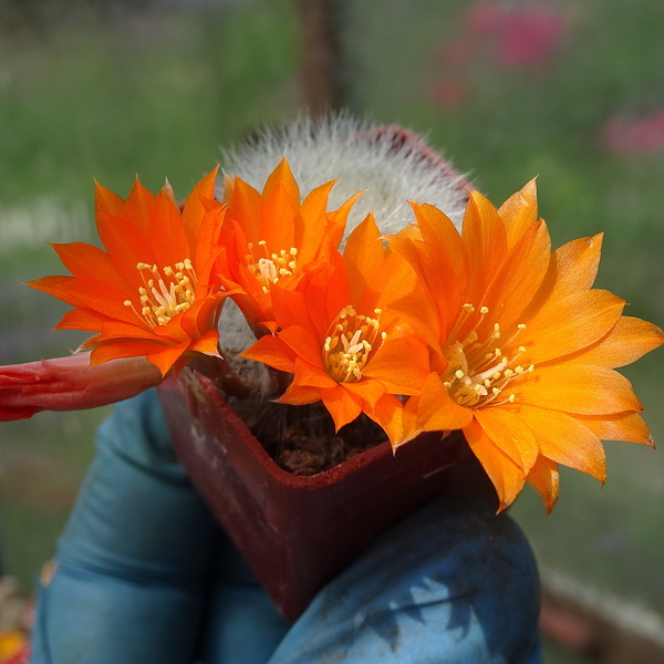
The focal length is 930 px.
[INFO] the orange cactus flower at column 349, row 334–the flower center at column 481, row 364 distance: 2.3 cm.
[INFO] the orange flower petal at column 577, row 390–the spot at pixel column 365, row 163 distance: 7.3 cm.
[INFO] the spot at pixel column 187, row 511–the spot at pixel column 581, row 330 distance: 11.8 cm.
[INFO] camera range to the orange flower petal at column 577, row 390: 14.1 cm.
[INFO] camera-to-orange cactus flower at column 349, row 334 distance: 14.9 cm.
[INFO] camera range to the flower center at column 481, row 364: 15.3 cm.
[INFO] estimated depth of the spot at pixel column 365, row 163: 19.1 cm.
